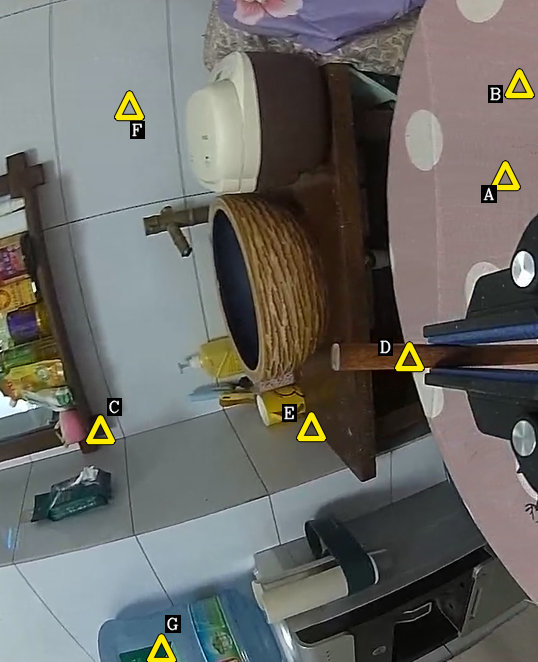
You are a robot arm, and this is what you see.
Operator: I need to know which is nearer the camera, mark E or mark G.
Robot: Mark G
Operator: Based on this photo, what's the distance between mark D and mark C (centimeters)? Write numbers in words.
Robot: One hundred fifteen centimetres
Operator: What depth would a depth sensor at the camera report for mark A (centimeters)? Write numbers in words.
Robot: Thirty-four centimetres
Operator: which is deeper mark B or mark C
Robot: Mark C
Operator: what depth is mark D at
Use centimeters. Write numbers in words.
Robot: Eleven centimetres
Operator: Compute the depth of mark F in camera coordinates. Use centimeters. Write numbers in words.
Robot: Ninety-three centimetres
